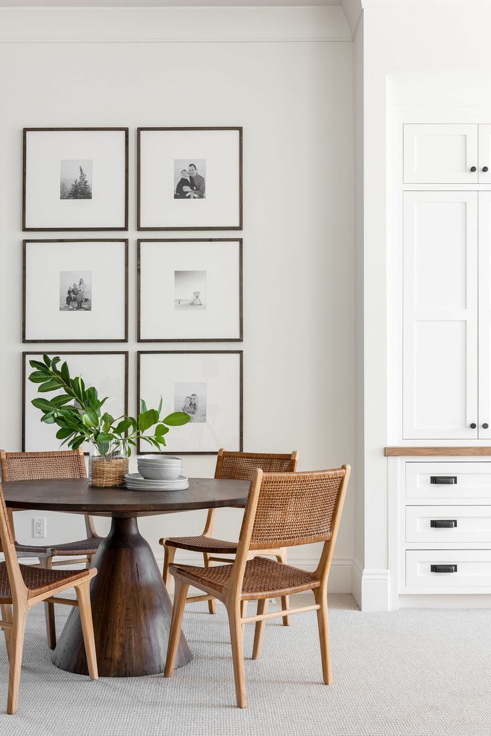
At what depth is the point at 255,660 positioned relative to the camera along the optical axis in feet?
8.96

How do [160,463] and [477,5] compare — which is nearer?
[160,463]

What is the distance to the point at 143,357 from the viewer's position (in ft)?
12.8

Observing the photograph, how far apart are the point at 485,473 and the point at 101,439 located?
2065mm

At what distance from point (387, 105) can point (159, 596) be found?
2752 millimetres

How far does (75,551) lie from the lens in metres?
2.91

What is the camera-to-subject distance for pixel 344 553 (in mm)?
3871

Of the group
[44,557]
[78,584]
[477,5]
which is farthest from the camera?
[477,5]

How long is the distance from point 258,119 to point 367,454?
2017 mm

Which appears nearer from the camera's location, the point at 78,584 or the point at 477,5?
the point at 78,584

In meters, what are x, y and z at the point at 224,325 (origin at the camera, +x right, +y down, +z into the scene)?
(-0.12, -0.25, 3.91)

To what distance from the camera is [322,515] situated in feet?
7.75

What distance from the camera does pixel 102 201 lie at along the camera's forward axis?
391cm

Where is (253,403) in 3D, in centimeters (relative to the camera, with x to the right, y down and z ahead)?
(5, 20, 391)

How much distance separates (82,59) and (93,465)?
2508mm

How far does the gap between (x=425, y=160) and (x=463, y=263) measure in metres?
0.59

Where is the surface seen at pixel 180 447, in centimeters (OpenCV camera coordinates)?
(-37, 46, 388)

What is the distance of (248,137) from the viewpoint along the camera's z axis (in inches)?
155

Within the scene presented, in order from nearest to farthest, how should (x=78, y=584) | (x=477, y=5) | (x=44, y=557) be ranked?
(x=78, y=584) → (x=44, y=557) → (x=477, y=5)

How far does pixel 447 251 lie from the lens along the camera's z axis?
3.67 meters

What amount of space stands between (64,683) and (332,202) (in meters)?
2.81

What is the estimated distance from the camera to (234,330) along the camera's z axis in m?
3.90

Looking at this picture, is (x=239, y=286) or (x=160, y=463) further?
(x=239, y=286)
